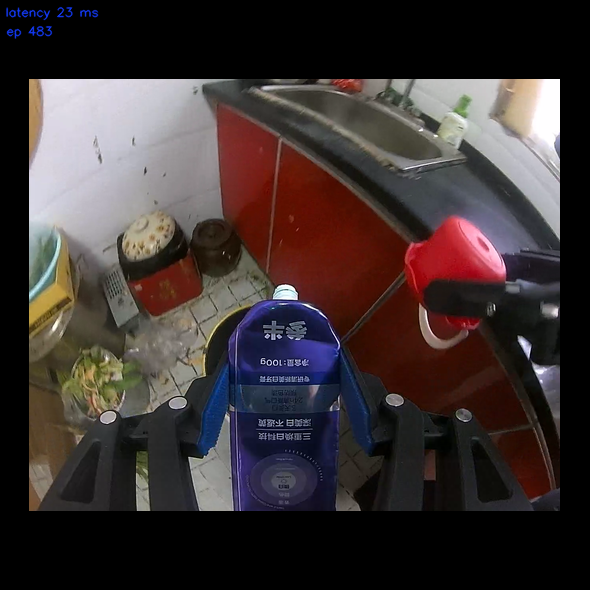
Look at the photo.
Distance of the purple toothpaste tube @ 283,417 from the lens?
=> Somewhere near 3.8 in.
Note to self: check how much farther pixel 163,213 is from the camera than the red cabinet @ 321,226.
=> Roughly 9.9 in.
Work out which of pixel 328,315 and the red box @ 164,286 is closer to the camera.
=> Pretty sure it's pixel 328,315.
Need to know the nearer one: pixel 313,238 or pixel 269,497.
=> Pixel 269,497 is closest.
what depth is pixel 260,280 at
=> 42.3 in from the camera.
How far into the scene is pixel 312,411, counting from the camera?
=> Depth: 3.9 in.
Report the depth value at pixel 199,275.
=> Roughly 36.5 in.
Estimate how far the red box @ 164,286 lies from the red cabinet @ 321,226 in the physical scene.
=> Somewhere around 24.4 in.
